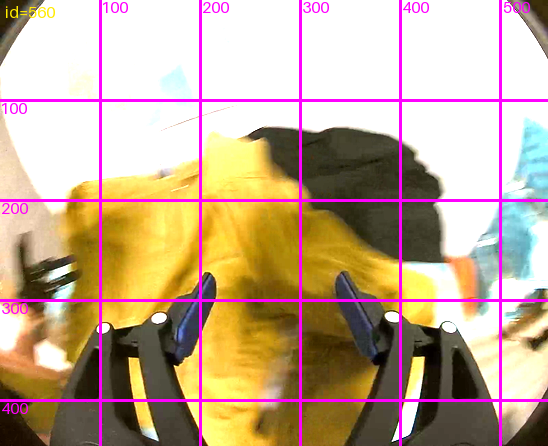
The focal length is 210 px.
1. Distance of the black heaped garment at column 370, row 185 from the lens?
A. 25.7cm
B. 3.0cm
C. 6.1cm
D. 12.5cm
A
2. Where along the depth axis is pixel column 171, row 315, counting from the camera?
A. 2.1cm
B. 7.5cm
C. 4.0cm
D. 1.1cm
B
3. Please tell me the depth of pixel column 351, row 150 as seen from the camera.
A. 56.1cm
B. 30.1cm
B
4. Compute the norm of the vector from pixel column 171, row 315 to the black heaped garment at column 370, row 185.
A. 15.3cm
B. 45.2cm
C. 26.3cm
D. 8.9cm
C
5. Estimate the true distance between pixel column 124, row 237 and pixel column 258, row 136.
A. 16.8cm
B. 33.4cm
B
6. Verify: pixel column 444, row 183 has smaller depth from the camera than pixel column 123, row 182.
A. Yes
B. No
A
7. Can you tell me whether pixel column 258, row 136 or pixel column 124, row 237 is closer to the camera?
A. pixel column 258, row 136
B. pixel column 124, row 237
B
